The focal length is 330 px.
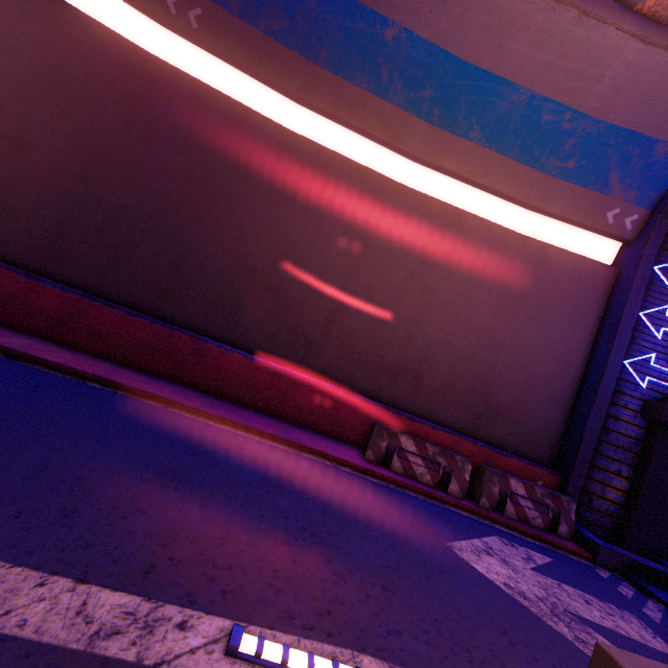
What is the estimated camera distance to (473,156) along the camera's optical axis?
967 cm

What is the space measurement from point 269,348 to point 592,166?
34.1 ft

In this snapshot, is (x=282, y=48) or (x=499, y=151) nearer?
(x=282, y=48)

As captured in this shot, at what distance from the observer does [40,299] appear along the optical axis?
7656 millimetres

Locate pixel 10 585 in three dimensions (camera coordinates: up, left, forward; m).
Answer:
(-1.62, 2.08, 2.15)

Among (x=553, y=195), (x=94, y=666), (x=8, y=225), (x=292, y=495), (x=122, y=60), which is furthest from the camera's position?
(x=553, y=195)

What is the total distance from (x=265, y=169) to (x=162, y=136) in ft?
8.87

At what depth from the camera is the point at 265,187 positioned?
30.8ft

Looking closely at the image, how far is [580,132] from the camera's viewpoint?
354 inches

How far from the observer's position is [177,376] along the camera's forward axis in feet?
27.6

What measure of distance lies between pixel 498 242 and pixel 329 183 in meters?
5.39

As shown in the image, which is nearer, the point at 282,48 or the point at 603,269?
the point at 282,48

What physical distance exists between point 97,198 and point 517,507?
41.6 feet

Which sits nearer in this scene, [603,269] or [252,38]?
[252,38]

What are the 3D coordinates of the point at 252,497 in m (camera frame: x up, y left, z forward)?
(-2.18, 1.09, 4.45)

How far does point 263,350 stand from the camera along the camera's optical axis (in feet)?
30.6

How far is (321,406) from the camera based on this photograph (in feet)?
29.5

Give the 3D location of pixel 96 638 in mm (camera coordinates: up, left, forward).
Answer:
(-1852, 1445, 2033)

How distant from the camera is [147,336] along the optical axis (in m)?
8.23

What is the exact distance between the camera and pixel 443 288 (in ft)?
32.7

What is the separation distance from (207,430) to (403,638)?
454cm

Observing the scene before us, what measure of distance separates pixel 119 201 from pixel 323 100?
6.08 metres

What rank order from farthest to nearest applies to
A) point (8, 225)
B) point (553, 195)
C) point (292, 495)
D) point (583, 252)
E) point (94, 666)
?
1. point (583, 252)
2. point (553, 195)
3. point (8, 225)
4. point (292, 495)
5. point (94, 666)
